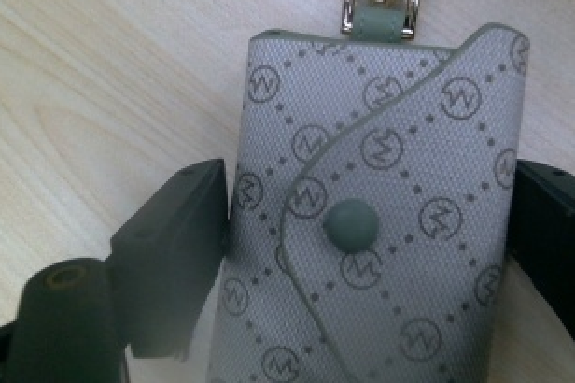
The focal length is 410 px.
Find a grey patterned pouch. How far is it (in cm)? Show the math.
Location: (381, 122)
Endpoints: (235, 188), (504, 222)
Span in the image = √((504 - 235)² + (222 - 188)²) = 271 px
Real span ≈ 5.8 cm
Distance from the camera = focal length × real span / span in the image = 410 × 5.8 / 271 = 8.8 cm
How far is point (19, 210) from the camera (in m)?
0.123
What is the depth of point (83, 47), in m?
0.121
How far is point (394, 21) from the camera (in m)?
0.097
